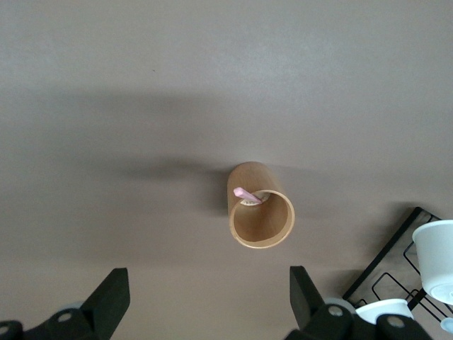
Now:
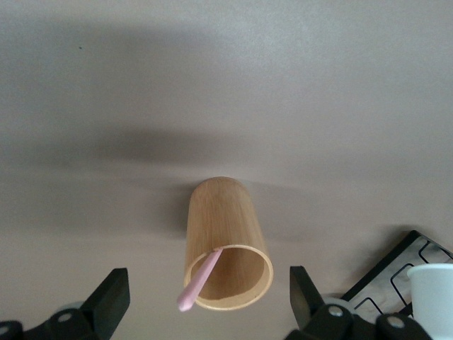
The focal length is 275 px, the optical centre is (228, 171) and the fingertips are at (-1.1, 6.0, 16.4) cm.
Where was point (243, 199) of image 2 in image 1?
[270, 173]
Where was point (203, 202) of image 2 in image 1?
[239, 175]
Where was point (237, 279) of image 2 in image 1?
[268, 227]
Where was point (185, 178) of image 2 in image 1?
[223, 165]
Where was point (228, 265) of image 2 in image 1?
[260, 217]
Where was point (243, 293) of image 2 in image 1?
[273, 237]
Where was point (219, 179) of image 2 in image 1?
[250, 162]
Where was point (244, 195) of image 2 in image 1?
[270, 172]
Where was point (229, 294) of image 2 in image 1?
[262, 238]
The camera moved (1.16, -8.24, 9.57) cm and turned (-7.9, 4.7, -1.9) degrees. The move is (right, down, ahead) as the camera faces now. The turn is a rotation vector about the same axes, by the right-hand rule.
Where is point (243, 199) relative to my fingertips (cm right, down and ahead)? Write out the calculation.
In image 1: (270, 173)
Lens distortion: small
Without the rotation = (270, 173) rotated by (7.9, -4.7, 1.9) degrees = (248, 136)
Parallax in y = 136 - 199 = -63 px
Pixels from centre = 136 - 171 = -35 px
Depth = (focal length * move down - pixels from centre * move ahead) / parallax = (275 * (-8.24) - (-35) * 9.57) / (-63) = (-2266 - (-334.95)) / (-63) = -1931.05 / (-63) = 30.7 cm
Right of the camera = (x - centre x) * depth / focal length = (243 - 228) * 30.7 / 275 = 1.7 cm
Down from the camera = (y - centre y) * depth / focal length = (199 - 171) * 30.7 / 275 = 3.1 cm
Offset = (right, down, depth) - fingertips = (1.7, 3.1, 30.7) - (-1.1, 6.0, 16.4) = (2.8, -2.9, 14.3) cm
Between the fingers? no
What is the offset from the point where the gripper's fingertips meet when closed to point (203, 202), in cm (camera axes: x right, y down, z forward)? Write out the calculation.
In image 1: (239, 175)
Lens distortion: small
Without the rotation = (239, 175) rotated by (7.9, -4.7, 1.9) degrees = (217, 137)
Parallax in y = 137 - 202 = -65 px
Pixels from centre = 137 - 171 = -34 px
Depth = (focal length * move down - pixels from centre * move ahead) / parallax = (275 * (-8.24) - (-34) * 9.57) / (-65) = (-2266 - (-325.38)) / (-65) = -1940.62 / (-65) = 29.9 cm
Right of the camera = (x - centre x) * depth / focal length = (203 - 228) * 29.9 / 275 = -2.7 cm
Down from the camera = (y - centre y) * depth / focal length = (202 - 171) * 29.9 / 275 = 3.4 cm
Offset = (right, down, depth) - fingertips = (-2.7, 3.4, 29.9) - (-1.1, 6.0, 16.4) = (-1.6, -2.6, 13.5) cm
Between the fingers? no
